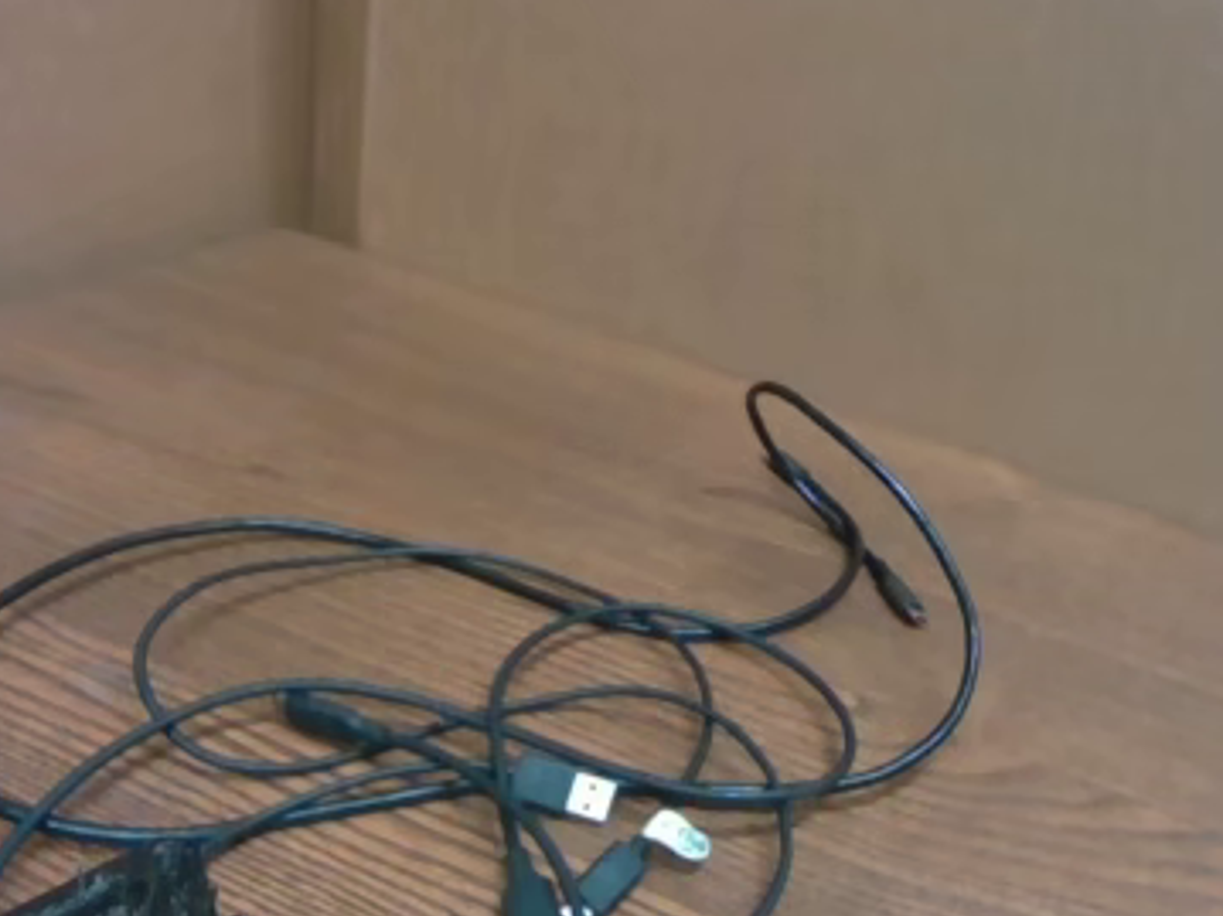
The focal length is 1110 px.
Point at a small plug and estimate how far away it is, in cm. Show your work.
Pixel: (550, 784)
Opposite edges: (511, 770), (610, 807)
Apparent size = √((610 - 511)² + (807 - 770)²) = 106 px
Actual size ≈ 3.2 cm
Depth = focal length · actual size / apparent size = 1110 · 3.2 / 106 = 33.5 cm
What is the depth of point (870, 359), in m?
0.632
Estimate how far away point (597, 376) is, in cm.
62.1
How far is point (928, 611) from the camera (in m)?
0.477
